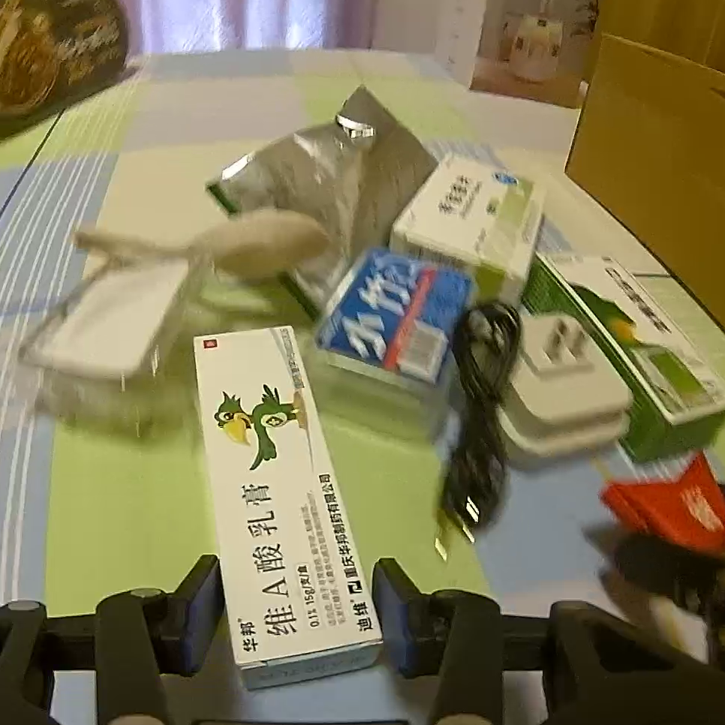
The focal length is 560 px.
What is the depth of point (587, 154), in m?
0.352
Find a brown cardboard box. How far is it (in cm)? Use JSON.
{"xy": [668, 143], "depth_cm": 27.2}
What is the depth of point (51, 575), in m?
0.173
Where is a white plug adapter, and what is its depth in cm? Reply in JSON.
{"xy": [567, 401], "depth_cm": 19.7}
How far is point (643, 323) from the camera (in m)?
0.226
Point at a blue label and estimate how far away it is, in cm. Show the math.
Location: (396, 316)
Opposite edges: (344, 294), (452, 331)
Span in pixels = √((452 − 344)² + (331 − 294)²) = 114 px
Actual span ≈ 4.6 cm
Distance = focal length × actual span ÷ span in pixels = 560 × 4.6 ÷ 114 = 22.6 cm
